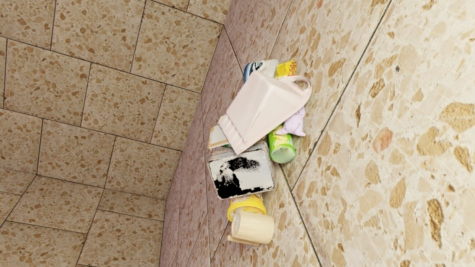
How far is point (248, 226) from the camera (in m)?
0.955
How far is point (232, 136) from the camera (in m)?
1.204
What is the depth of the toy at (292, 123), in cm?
95.7
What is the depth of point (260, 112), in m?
0.925
